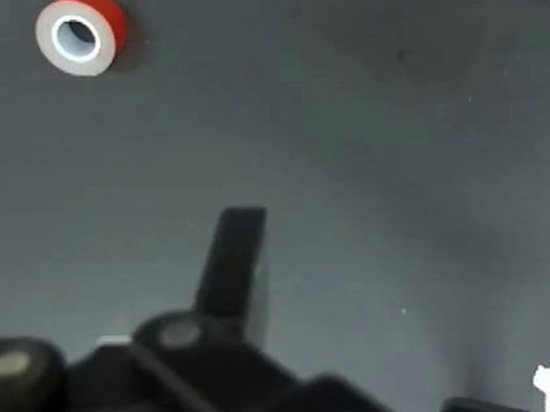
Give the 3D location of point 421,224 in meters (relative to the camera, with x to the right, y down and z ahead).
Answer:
(0.103, 0.013, 0.663)

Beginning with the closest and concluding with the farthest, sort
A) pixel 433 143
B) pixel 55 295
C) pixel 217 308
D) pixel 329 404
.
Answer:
pixel 329 404 → pixel 217 308 → pixel 433 143 → pixel 55 295

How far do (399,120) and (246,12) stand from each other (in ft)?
0.40

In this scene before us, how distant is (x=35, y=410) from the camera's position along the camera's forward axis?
0.10m

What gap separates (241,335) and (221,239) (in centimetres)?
2.2

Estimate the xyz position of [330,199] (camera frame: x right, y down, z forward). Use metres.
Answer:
(0.040, -0.005, 0.666)

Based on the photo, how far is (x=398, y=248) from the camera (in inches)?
26.77

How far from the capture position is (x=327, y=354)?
749 mm

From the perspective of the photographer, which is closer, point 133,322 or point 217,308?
point 217,308

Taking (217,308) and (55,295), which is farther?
(55,295)

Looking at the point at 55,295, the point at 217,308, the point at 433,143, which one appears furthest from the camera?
the point at 55,295

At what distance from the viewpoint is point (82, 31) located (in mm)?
616

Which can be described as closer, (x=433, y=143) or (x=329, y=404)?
(x=329, y=404)

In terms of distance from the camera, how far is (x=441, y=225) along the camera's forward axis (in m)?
0.66

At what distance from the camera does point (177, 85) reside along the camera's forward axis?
2.093 ft

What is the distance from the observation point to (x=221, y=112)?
2.110 ft

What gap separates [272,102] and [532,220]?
0.20 metres

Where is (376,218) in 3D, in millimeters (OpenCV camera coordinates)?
(72, 9, 669)

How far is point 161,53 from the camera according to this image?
0.63m

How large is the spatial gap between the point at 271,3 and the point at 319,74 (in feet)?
0.18

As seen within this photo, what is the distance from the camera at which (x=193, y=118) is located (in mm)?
650

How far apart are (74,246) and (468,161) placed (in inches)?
11.94

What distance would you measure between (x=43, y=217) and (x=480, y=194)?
321 millimetres
